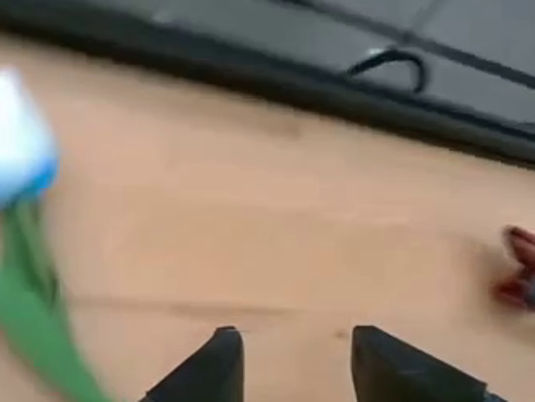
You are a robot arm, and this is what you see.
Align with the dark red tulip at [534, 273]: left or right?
Right
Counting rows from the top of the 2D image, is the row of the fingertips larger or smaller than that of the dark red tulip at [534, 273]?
Larger
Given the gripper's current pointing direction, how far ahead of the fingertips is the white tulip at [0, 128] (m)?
About 0.088 metres
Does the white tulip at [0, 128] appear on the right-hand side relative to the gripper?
No
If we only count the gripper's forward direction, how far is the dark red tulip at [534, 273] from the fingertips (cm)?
About 17.2 centimetres
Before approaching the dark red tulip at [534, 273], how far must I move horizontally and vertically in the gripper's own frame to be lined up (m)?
Right: 0.147 metres and down: 0.047 metres
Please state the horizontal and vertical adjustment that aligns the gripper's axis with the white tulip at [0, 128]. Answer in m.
Left: 0.095 metres and up: 0.038 metres
